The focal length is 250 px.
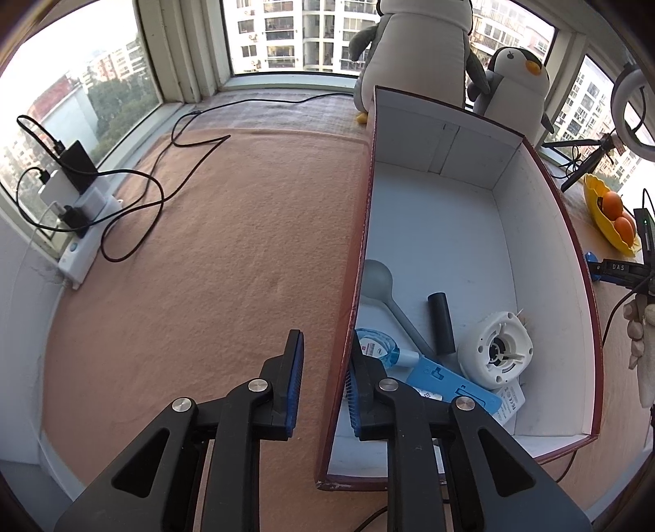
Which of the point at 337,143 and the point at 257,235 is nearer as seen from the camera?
the point at 257,235

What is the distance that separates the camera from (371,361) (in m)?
0.091

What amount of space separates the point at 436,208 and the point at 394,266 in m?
0.098

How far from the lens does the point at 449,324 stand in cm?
18.3

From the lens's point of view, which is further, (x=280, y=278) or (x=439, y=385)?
(x=280, y=278)

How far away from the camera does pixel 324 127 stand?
12.86 inches

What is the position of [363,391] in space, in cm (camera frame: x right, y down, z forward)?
(1.4, 4.0, 7.7)

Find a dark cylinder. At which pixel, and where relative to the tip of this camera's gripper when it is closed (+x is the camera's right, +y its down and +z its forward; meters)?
(441, 323), offset (0.097, 0.007, 0.054)

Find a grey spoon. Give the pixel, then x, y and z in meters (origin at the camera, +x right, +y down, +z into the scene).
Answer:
(378, 282), at (0.047, 0.009, 0.206)

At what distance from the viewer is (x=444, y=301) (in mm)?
192

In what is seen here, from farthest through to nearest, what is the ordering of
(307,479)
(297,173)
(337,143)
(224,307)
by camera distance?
(337,143), (297,173), (224,307), (307,479)

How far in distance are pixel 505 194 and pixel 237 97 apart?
48.9cm

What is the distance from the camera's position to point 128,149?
0.295m

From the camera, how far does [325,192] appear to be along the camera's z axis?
26.2cm

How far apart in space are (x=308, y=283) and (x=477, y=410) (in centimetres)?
16.8

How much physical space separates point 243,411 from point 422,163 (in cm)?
31.0

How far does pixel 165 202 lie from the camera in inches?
10.16

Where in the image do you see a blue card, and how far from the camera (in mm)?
[455,387], 149 mm

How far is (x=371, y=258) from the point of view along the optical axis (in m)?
0.224

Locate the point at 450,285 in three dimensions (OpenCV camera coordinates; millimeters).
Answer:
(119, 13, 214)
